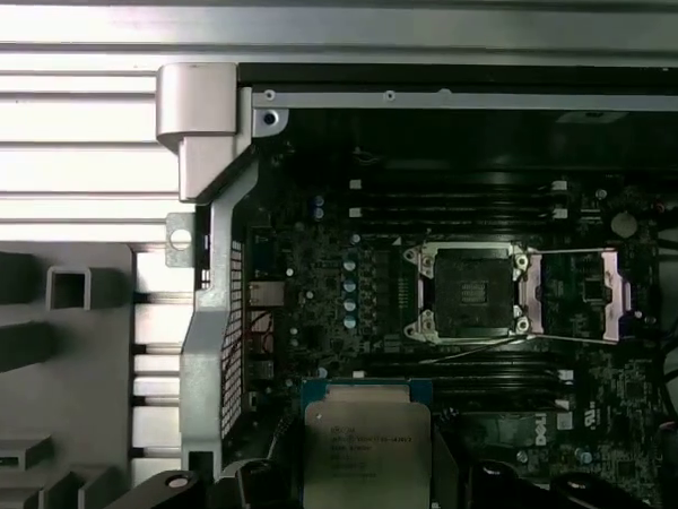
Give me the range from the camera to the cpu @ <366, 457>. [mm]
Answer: Maybe 149 mm.
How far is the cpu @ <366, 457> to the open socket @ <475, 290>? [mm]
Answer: roughly 206 mm
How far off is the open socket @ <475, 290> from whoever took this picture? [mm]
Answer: The depth is 329 mm.
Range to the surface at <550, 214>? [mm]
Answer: It's 327 mm away.
